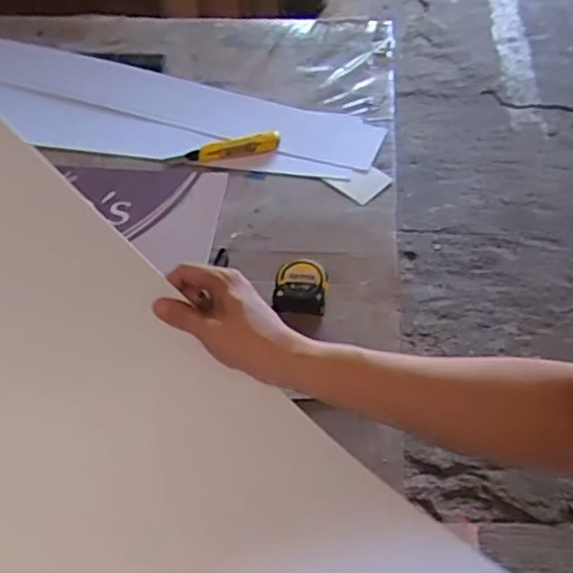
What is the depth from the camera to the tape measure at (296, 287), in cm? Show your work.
Edges: (300, 259), (300, 314)
Real span across the view ≈ 7.2 cm
Apparent span = 314 − 259 = 55 px
Focal length ≈ 660 px
Depth = focal length × real span ÷ apparent span = 660 × 7.2 ÷ 55 = 86.4 cm
